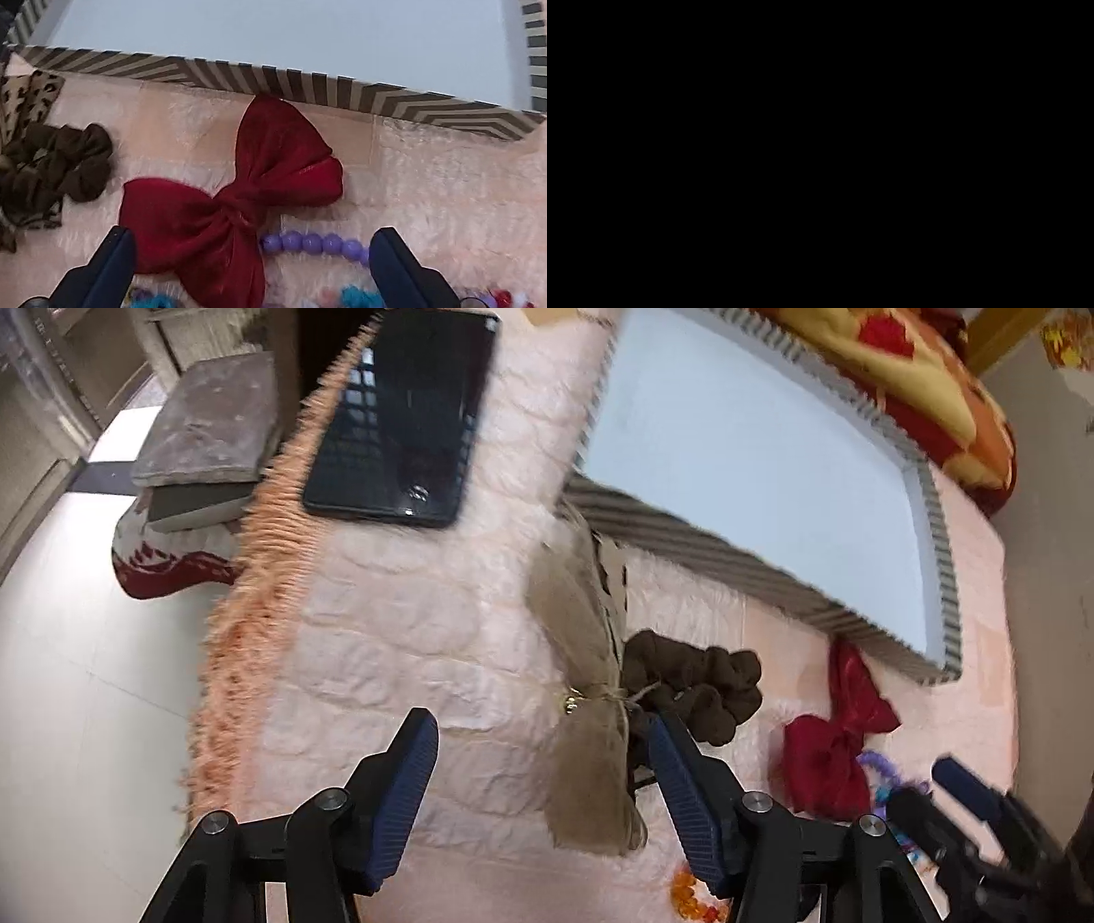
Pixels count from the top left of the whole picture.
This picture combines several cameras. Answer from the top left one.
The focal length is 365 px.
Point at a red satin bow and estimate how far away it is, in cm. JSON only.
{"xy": [232, 220], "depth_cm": 15.2}
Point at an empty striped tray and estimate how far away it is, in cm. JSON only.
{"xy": [218, 71], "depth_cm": 17.3}
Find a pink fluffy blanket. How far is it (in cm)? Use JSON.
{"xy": [538, 190], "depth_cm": 13.9}
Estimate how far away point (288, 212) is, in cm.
16.4
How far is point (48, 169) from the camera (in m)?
0.181
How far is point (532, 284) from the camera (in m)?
0.123
